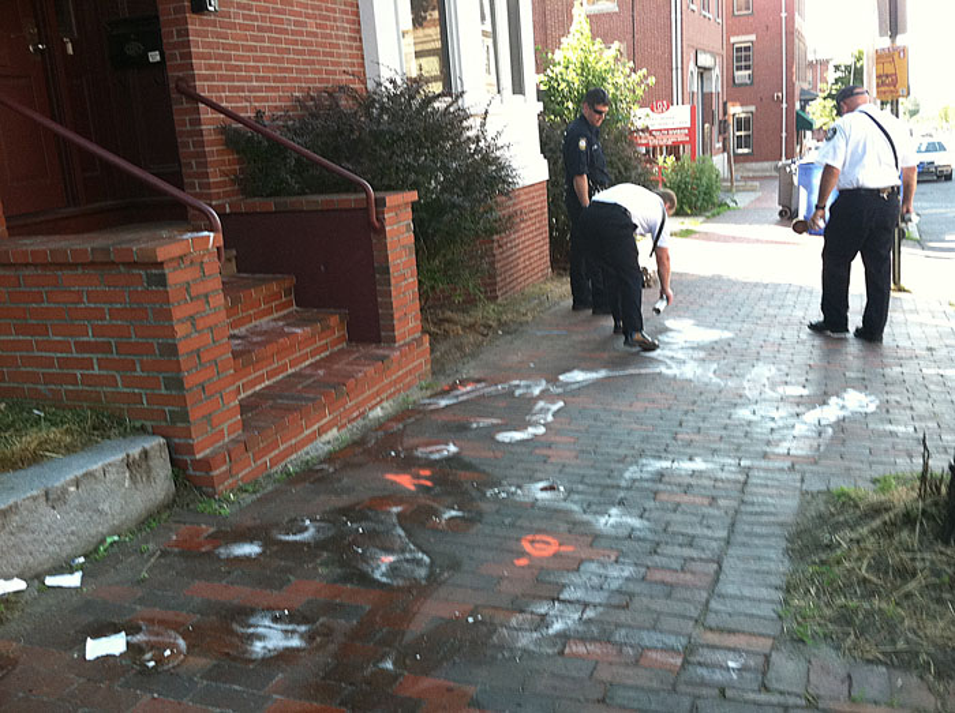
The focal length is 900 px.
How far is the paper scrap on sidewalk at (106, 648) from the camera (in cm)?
317.0
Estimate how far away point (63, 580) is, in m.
3.64
